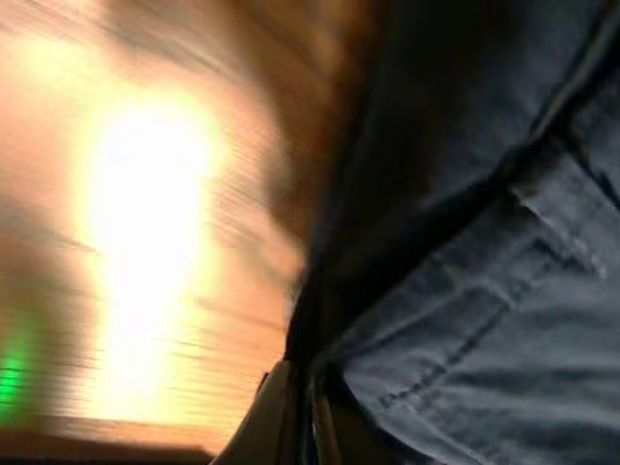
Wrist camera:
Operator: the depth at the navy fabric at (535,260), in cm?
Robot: roughly 14.0 cm
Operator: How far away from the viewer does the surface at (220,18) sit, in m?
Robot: roughly 0.081 m
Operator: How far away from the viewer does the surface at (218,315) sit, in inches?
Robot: roughly 5.6 in
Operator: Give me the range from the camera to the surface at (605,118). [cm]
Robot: roughly 11.1 cm
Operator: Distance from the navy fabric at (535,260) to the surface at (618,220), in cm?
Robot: roughly 2.7 cm
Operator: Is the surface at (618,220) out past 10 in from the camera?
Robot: no
